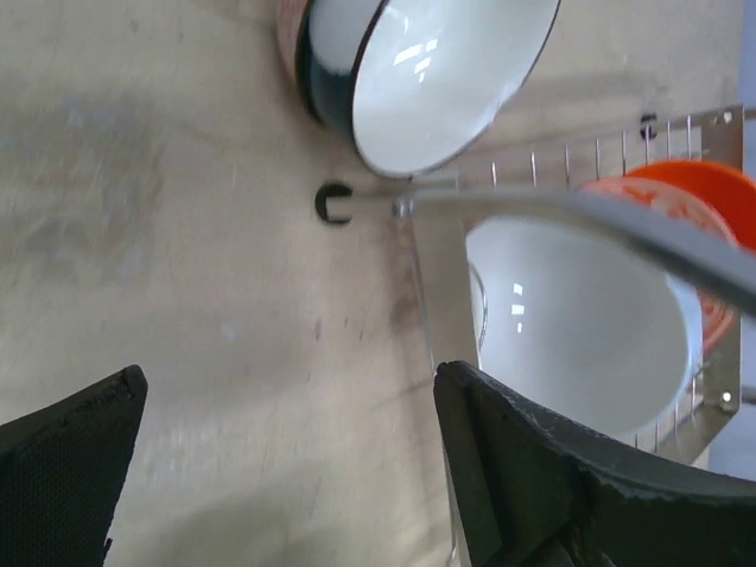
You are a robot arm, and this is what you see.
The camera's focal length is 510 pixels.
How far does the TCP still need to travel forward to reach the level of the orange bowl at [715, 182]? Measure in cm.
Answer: Still 17.1 cm.
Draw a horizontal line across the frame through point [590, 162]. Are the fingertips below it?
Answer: Yes.
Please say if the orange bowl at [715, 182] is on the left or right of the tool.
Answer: That's right.
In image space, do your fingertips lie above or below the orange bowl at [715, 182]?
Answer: In the picture, the fingertips are below the orange bowl at [715, 182].
